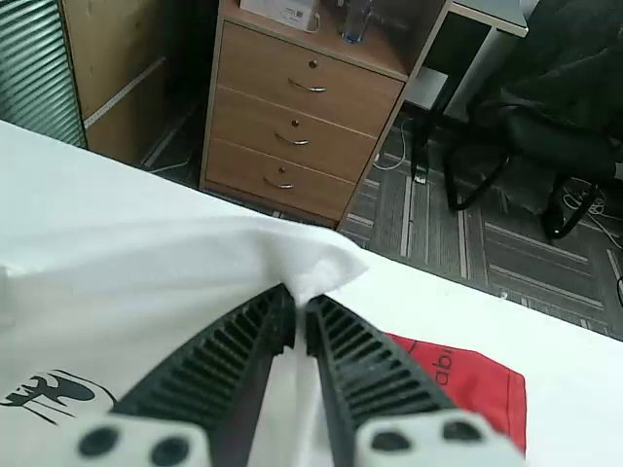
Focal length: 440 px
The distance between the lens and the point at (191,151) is 67.9 inches.
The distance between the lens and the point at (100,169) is 20.6 inches.
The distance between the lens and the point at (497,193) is 82.5 inches.
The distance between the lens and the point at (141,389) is 3.4 inches.
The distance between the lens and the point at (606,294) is 71.8 inches.
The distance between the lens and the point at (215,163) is 59.6 inches.
